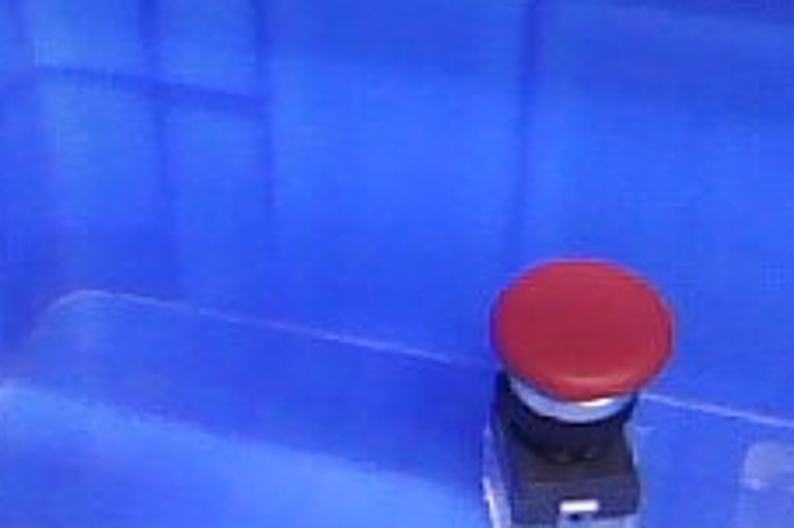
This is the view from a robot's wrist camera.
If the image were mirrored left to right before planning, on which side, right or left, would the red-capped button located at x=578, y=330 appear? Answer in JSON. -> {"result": "left"}
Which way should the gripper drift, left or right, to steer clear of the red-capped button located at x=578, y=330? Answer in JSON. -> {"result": "left"}
